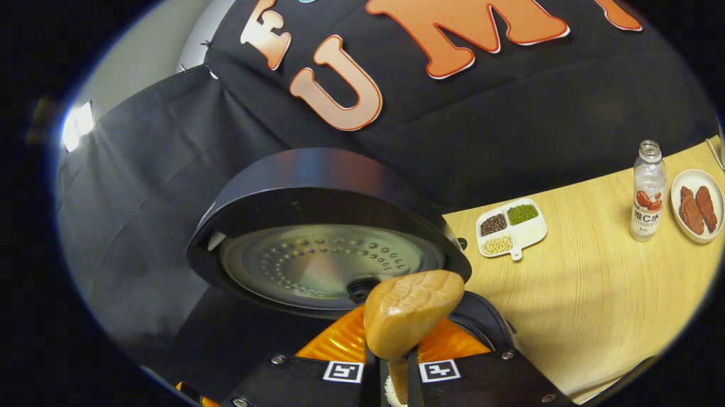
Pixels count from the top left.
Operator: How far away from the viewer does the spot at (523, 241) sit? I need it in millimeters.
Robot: 368
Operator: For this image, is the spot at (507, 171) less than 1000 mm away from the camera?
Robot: Yes.
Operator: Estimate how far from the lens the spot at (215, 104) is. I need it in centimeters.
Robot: 80.4
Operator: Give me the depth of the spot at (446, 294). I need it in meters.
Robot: 0.083
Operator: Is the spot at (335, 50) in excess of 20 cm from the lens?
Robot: Yes.
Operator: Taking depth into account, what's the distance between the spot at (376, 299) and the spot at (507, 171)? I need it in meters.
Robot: 0.577
